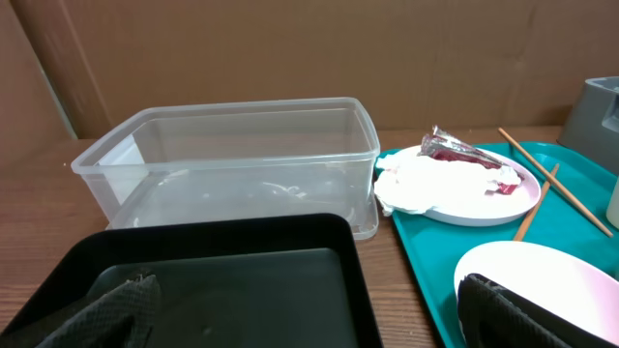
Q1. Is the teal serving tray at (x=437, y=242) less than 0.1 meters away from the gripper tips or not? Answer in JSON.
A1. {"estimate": false}

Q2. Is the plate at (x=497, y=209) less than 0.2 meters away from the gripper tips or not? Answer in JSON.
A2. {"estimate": false}

